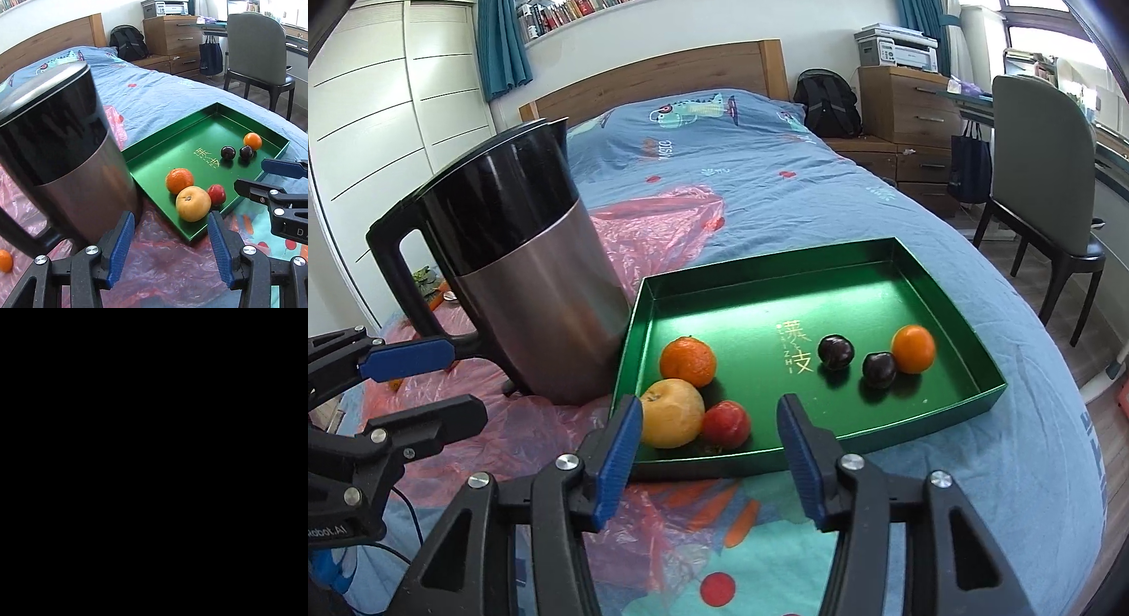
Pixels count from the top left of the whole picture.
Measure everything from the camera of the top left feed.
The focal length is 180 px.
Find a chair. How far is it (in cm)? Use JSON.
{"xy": [256, 57], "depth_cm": 84.2}
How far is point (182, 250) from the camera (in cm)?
22.5
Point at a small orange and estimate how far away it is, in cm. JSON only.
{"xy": [252, 141], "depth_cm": 33.3}
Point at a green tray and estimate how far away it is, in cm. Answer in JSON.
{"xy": [156, 153], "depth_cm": 37.7}
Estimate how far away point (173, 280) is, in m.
0.199
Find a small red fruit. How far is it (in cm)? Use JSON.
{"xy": [216, 194], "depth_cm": 26.3}
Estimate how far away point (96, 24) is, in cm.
115.2
